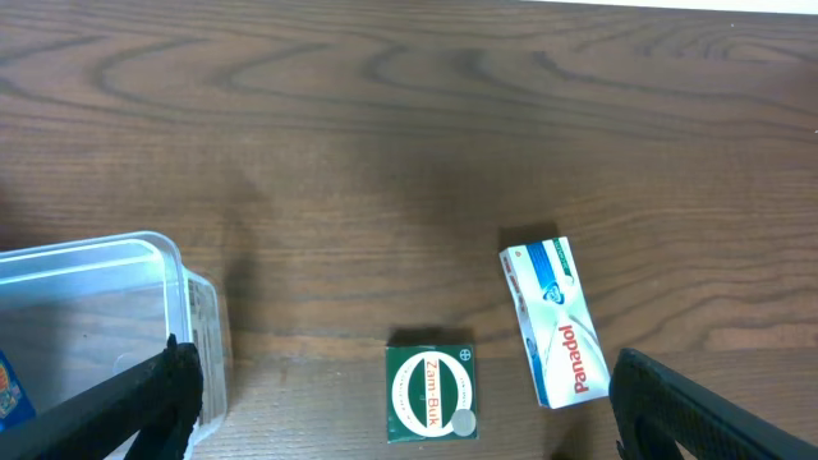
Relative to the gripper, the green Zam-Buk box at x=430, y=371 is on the right.
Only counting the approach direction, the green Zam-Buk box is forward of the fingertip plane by 5.9 inches.
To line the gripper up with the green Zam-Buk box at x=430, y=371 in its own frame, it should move 0.6 inches to the right and 5.5 inches down.
